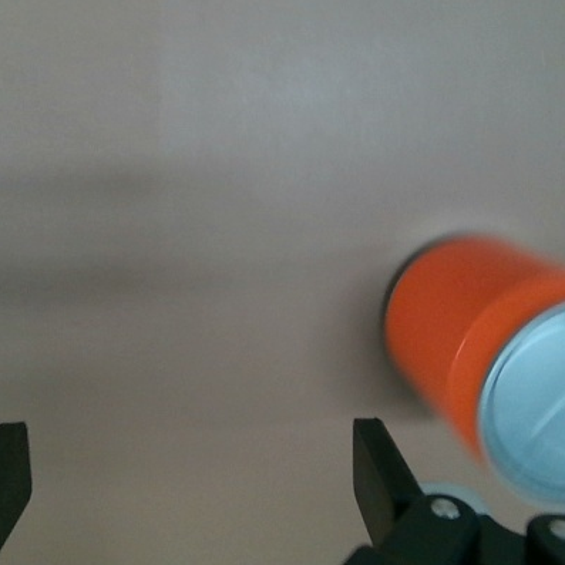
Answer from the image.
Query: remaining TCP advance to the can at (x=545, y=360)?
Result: around 22.9 centimeters
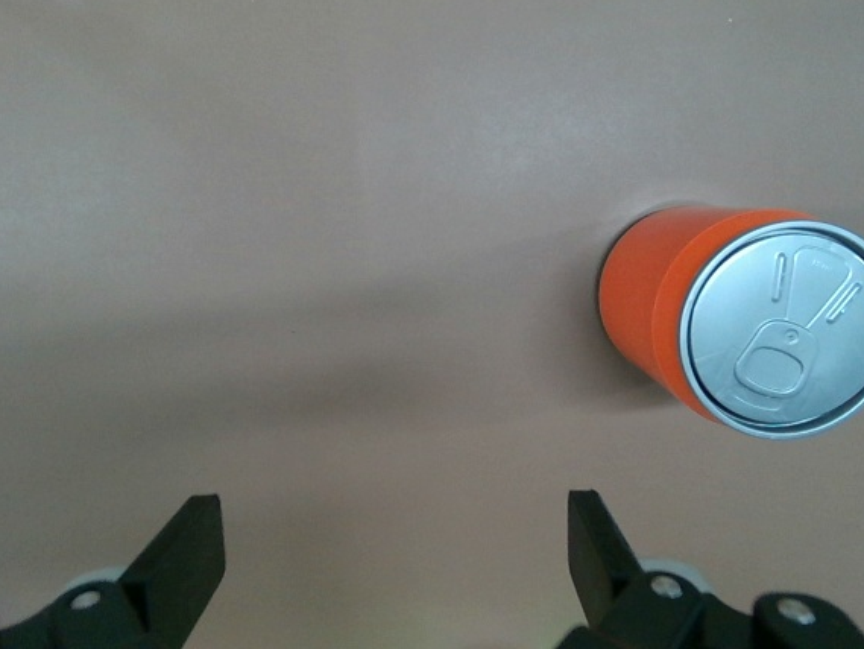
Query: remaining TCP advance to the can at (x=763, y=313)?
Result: around 26.9 centimeters
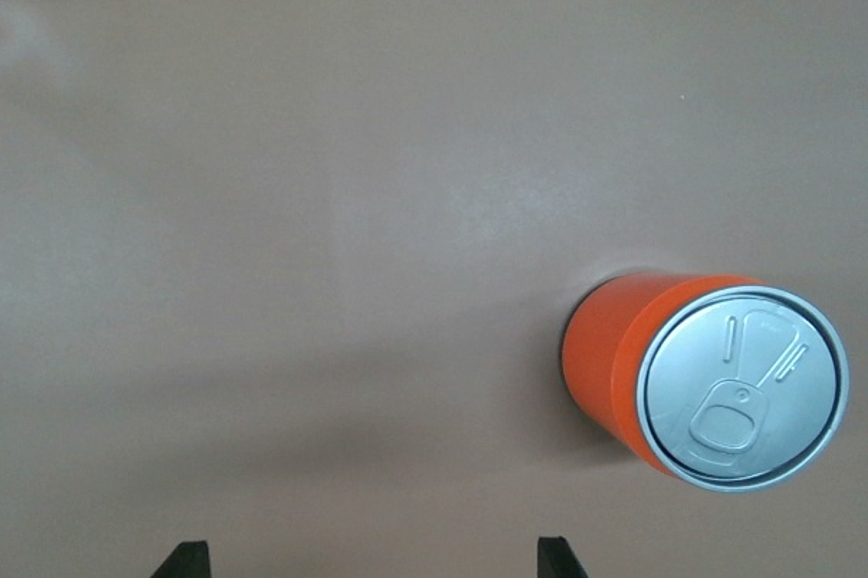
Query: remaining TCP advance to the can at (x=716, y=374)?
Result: around 26.9 centimeters
